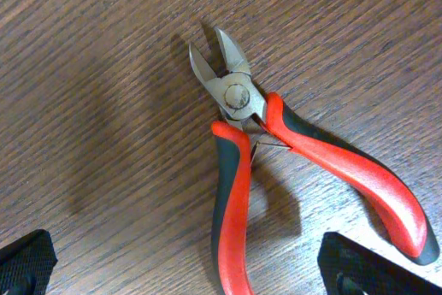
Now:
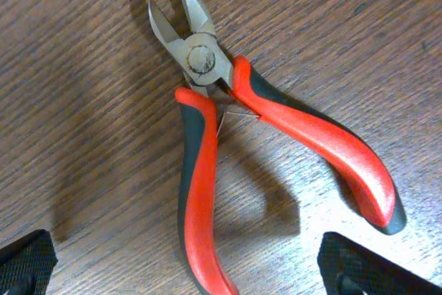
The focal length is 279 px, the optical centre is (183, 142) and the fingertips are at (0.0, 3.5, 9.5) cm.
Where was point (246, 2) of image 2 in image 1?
[278, 41]
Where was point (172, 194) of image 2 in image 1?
[205, 217]
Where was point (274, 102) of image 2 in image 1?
[306, 136]
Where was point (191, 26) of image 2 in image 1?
[227, 65]
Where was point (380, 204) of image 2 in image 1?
[412, 235]
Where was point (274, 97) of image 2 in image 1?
[305, 131]
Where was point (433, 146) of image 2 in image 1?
out of view
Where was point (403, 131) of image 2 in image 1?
[433, 161]
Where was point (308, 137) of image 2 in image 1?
[338, 168]
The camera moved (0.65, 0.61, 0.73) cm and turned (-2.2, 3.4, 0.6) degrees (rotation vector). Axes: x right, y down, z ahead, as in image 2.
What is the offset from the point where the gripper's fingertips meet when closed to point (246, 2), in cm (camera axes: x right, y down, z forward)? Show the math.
Match in image 1: (278, 41)
Lens distortion: small
With the camera's turn undone = (278, 41) rotated by (2.2, -3.4, -0.6) degrees = (260, 30)
Shift in y = 30 - 2 = 28 px
Pixels from centre = 30 - 142 = -112 px
Depth = (focal length * move down - pixels from centre * move ahead) / shift = (279 * 0.61 - (-112) * 0.73) / 28 = (170.19 - (-81.76)) / 28 = 251.95 / 28 = 9.0 cm
Right of the camera = (x - centre x) * depth / focal length = (246 - 183) * 9.0 / 279 = 2.0 cm
Down from the camera = (y - centre y) * depth / focal length = (2 - 142) * 9.0 / 279 = -4.5 cm
From the fingertips = (right, down, depth) - fingertips = (2.0, -4.5, 9.0) - (0.0, 3.5, 9.5) = (2.0, -8.0, -0.5) cm
Would the fingertips close on that exact spot? no
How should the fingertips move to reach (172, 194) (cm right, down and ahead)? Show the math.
Match in image 1: (205, 217)
Lens distortion: small
With the camera's turn undone = (205, 217) rotated by (2.2, -3.4, -0.6) degrees = (189, 205)
Shift in x = 189 - 172 = 17 px
Pixels from centre = 189 - 183 = 6 px
Depth = (focal length * move right - pixels from centre * move ahead) / shift = (279 * 0.65 - 6 * 0.73) / 17 = (181.35 - 4.38) / 17 = 176.97 / 17 = 10.4 cm
Right of the camera = (x - centre x) * depth / focal length = (172 - 183) * 10.4 / 279 = -0.4 cm
Down from the camera = (y - centre y) * depth / focal length = (194 - 142) * 10.4 / 279 = 1.9 cm
From the fingertips = (right, down, depth) - fingertips = (-0.4, 1.9, 10.4) - (0.0, 3.5, 9.5) = (-0.4, -1.6, 0.9) cm
Would the fingertips close on that exact spot? maybe
